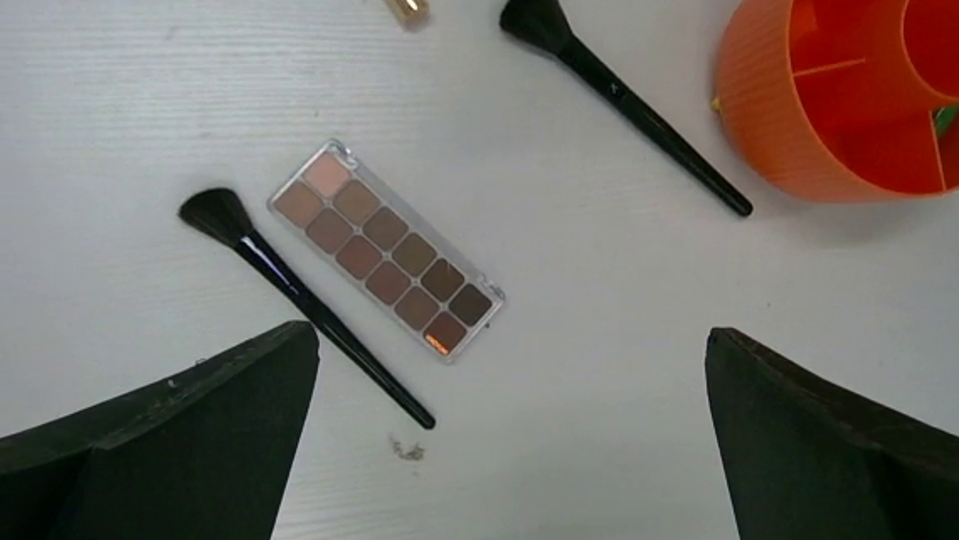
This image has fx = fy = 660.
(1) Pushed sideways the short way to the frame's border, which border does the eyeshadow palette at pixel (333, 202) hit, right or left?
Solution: Left
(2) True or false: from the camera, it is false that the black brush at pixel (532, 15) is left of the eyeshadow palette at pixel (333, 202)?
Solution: True
